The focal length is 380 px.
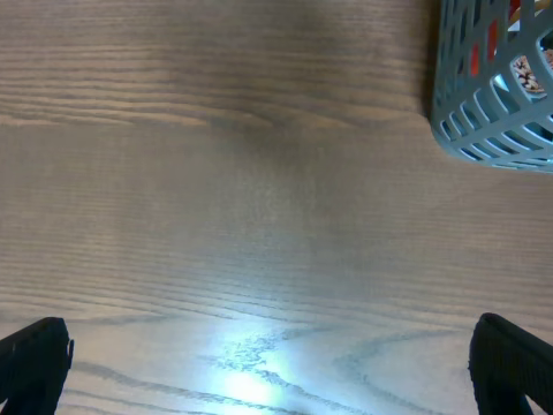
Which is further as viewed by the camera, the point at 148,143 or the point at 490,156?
the point at 148,143

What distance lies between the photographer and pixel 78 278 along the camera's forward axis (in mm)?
345

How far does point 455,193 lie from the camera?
0.351m

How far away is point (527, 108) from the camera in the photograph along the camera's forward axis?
0.629 feet

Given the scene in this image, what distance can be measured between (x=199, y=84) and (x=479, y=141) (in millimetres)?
243

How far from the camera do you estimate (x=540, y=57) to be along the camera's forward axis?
16.2cm

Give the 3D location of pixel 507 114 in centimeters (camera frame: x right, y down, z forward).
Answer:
(12.3, -5.0, 21.0)

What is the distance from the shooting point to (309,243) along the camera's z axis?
1.139ft

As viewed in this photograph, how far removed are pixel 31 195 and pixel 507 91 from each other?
393 mm

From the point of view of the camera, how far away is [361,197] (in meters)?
0.350

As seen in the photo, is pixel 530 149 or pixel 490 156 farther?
pixel 490 156

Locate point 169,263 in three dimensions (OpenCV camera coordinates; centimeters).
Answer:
(-10.1, 5.3, 34.6)

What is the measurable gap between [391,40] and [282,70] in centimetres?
10.5

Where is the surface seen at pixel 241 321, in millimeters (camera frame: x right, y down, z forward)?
(-33, 104, 342)

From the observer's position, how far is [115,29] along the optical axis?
14.23 inches

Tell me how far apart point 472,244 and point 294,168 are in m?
0.173

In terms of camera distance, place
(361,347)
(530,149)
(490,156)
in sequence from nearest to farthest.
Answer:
(530,149) → (490,156) → (361,347)

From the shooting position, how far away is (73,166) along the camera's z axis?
0.352 meters

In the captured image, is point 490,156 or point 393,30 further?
point 393,30

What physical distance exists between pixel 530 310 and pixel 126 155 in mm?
394

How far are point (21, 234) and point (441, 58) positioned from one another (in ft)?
1.356

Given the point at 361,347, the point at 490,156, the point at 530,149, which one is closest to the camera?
the point at 530,149

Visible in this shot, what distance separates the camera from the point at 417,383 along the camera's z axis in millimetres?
339
